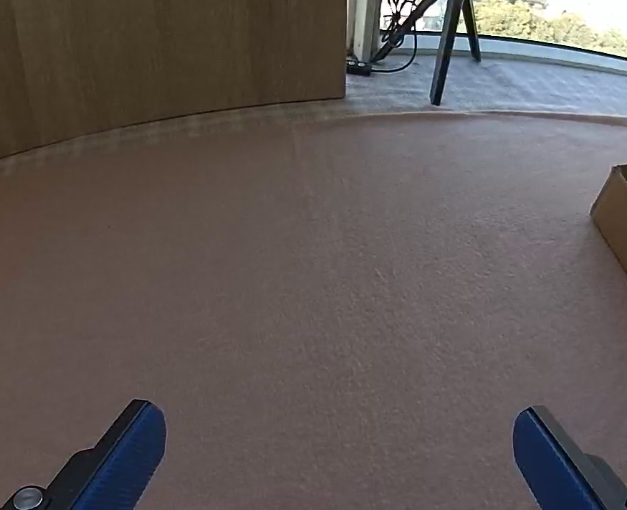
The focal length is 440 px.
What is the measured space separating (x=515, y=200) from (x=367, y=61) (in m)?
0.321

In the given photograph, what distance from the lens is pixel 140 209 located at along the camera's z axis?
38.3 centimetres

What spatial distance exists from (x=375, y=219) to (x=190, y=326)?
177 millimetres

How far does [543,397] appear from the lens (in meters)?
0.263

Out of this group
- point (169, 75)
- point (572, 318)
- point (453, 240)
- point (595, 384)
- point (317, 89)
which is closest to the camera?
point (595, 384)

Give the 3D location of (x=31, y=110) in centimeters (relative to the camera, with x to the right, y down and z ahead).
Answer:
(-34.1, -17.7, 43.2)

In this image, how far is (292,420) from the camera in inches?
10.16

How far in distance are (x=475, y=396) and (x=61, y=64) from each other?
525 mm

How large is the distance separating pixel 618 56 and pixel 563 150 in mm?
502

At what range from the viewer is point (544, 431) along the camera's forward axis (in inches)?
3.49

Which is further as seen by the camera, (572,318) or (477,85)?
(477,85)

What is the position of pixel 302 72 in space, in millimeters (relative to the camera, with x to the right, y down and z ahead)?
(-15, -213, 486)

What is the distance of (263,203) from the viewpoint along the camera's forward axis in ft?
1.266

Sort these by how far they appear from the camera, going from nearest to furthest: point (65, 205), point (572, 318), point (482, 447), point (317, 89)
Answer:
point (482, 447) < point (572, 318) < point (65, 205) < point (317, 89)

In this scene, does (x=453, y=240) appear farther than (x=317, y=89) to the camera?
No

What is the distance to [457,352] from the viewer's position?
28.9 cm

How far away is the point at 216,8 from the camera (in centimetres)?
41.8

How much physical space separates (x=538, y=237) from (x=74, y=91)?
1.699 ft

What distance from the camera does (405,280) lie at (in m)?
0.330

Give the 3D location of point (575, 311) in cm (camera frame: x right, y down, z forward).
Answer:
(21.0, 4.4, 30.9)

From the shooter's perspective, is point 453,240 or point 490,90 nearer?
point 453,240

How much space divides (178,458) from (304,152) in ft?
1.010

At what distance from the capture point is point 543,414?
0.095 metres
